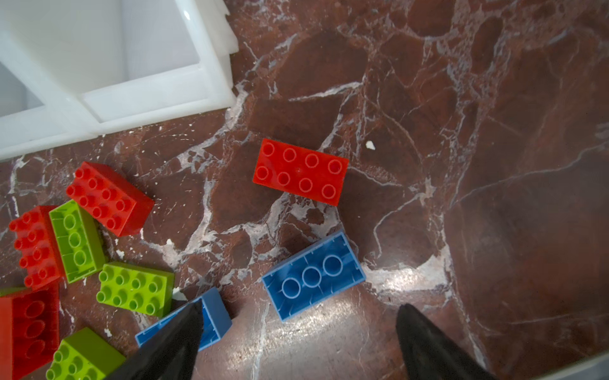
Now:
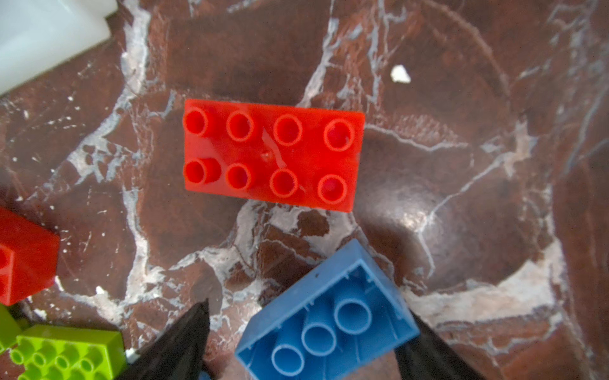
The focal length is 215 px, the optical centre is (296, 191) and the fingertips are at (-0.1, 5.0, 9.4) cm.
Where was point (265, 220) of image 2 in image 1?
[287, 210]
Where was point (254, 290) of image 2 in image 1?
[272, 254]
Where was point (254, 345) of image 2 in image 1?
[274, 274]
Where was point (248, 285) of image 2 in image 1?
[269, 250]
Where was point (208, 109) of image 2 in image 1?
[275, 144]
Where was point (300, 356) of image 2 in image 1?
[299, 285]
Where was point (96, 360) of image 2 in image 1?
[159, 286]
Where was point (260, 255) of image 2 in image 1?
[280, 231]
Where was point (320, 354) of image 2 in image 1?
[311, 286]
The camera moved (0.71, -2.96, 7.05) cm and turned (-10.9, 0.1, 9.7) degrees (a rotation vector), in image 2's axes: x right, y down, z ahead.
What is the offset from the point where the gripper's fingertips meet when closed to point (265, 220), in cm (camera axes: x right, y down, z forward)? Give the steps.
Same point in image 1: (287, 210)
Lens distortion: small
With the camera's turn undone = (287, 210) rotated by (10.9, -0.1, -9.7) degrees = (286, 170)
Shift in y = 170 - 220 = -50 px
Pixels from centre = 170 - 191 = -21 px
Depth = (focal length * move down - pixels from centre * move ahead) / shift = (215 * (-2.96) - (-21) * 7.05) / (-50) = (-636.4 - (-148.05)) / (-50) = -488.35 / (-50) = 9.8 cm
Right of the camera = (x - centre x) * depth / focal length = (265 - 296) * 9.8 / 215 = -1.4 cm
Down from the camera = (y - centre y) * depth / focal length = (220 - 191) * 9.8 / 215 = 1.3 cm
Offset = (right, down, depth) - fingertips = (-1.4, 1.3, 9.8) - (-0.1, 5.0, 9.4) = (-1.3, -3.7, 0.4) cm
Between the fingers? no
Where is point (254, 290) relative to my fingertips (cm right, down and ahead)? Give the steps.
Same point in image 1: (272, 254)
Lens distortion: small
With the camera's turn undone = (272, 254) rotated by (10.9, -0.1, -9.7) degrees = (280, 215)
Shift in y = 215 - 290 = -75 px
Pixels from centre = 215 - 191 = 24 px
Depth = (focal length * move down - pixels from centre * move ahead) / shift = (215 * (-2.96) - 24 * 7.05) / (-75) = (-636.4 - 169.2) / (-75) = -805.6 / (-75) = 10.7 cm
Right of the camera: about -2.1 cm
Down from the camera: about 4.6 cm
Offset = (right, down, depth) - fingertips = (-2.1, 4.6, 10.7) - (-0.1, 5.0, 9.4) = (-2.0, -0.4, 1.3) cm
Between the fingers? maybe
